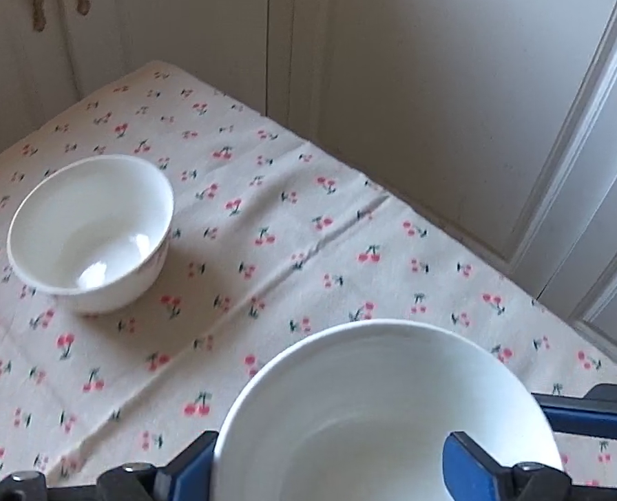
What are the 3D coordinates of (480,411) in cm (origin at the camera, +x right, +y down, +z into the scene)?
(5.4, 5.0, 14.9)

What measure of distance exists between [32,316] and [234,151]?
203 mm

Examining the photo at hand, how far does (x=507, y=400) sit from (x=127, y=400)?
0.699 feet

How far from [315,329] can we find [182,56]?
0.64m

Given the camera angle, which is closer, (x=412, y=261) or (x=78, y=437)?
(x=78, y=437)

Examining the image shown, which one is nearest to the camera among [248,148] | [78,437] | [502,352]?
[78,437]

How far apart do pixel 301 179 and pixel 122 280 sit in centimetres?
17.0

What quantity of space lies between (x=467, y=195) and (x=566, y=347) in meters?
0.54

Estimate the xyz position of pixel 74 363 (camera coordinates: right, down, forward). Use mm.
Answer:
(-147, 66, 292)

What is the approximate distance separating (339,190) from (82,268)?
0.20 metres

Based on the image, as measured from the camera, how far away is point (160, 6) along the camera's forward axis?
68.6 centimetres

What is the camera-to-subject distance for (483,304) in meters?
0.33

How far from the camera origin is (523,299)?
0.33 metres

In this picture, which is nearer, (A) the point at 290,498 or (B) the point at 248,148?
(A) the point at 290,498

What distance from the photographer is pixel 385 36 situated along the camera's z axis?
2.435 ft

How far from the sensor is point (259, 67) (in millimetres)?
946

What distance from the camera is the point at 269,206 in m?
0.38

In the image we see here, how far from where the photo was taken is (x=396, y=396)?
0.16 metres

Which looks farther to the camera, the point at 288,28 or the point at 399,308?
the point at 288,28

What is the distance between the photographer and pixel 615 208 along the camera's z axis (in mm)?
611

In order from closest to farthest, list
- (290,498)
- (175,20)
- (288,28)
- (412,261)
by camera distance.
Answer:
1. (290,498)
2. (412,261)
3. (175,20)
4. (288,28)

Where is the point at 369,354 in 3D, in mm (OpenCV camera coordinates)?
(18, 31, 153)

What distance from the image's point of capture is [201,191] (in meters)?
0.38
